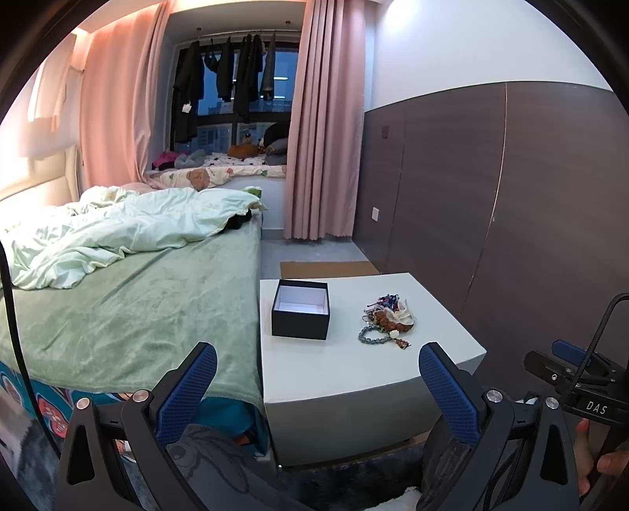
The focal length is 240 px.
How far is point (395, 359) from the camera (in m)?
0.396
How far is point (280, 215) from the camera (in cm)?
200.5
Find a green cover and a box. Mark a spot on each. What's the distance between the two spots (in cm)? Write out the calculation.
Green cover: pixel (112, 332), depth ≈ 36.5 cm
Box: pixel (300, 313), depth ≈ 41.3 cm
Offset in the image plane ≈ 40.4 cm
Depth offset = 41.3 − 36.5 = 4.8 cm
Straight-line distance = √(offset in the image plane² + depth offset²) = √(40.4² + 4.8²) = 40.7 cm
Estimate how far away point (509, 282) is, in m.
0.628
